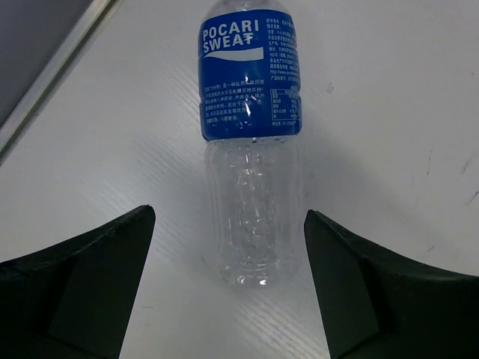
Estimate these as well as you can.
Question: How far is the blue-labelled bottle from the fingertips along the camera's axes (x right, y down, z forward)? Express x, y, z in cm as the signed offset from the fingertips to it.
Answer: (1.9, 1.7, 8.7)

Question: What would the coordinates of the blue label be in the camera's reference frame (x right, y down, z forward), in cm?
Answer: (0.3, -4.9, 16.3)

